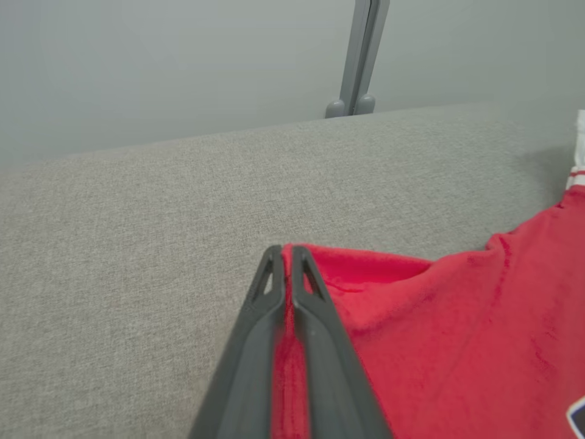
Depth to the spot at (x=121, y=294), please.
172mm
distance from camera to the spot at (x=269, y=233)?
205mm
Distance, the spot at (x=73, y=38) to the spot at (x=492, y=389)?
600mm
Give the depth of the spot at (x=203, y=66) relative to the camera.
502mm
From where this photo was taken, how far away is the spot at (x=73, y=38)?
420mm
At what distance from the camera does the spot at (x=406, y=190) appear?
239mm
